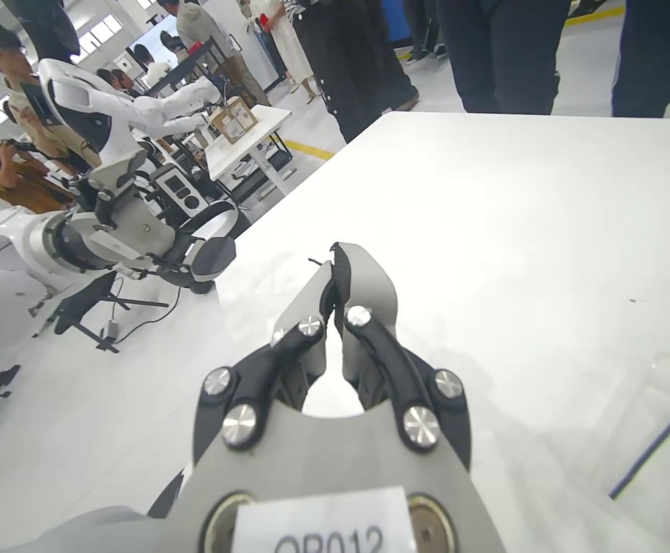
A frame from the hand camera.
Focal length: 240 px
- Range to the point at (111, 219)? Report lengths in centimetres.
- 21.8 cm
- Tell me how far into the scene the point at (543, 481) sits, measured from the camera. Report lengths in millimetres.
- 157 mm
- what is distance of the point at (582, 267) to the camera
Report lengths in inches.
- 8.5 in
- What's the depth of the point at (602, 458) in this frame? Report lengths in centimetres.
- 15.1 cm
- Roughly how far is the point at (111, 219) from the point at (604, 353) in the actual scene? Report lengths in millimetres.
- 435 mm
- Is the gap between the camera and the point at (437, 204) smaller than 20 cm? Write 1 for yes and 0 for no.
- 0
